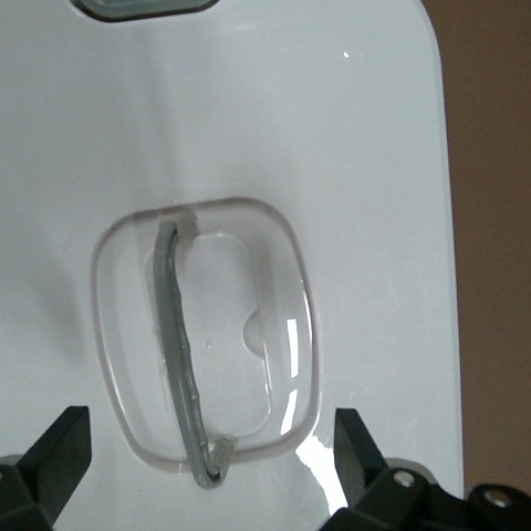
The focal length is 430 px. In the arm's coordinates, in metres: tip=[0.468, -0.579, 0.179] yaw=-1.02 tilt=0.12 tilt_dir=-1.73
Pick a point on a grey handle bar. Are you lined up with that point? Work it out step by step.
Grey handle bar: pixel (183, 354)
Going straight down, the gripper lands at: (210, 393)
Offset right in the image ≈ -0.011 m
Offset up in the image ≈ 0.020 m
Image right, in the arm's axes = (cos(yaw), sin(yaw)) = (cos(-1.02), sin(-1.02)) = (0.523, -0.852)
Image up, in the arm's axes = (-sin(yaw), cos(yaw)) = (0.852, 0.523)
Move = offset right × image right + offset up × image up = -0.011 × (0.523, -0.852) + 0.020 × (0.852, 0.523) = (0.011, 0.020) m
Goal = tip + move = (0.468, -0.579) + (0.011, 0.020) = (0.479, -0.559) m
Distance to move = √(0.011² + 0.020²) = 0.023 m
Lined up (within 0.02 m)? 0.023 ≥ 0.02, so no
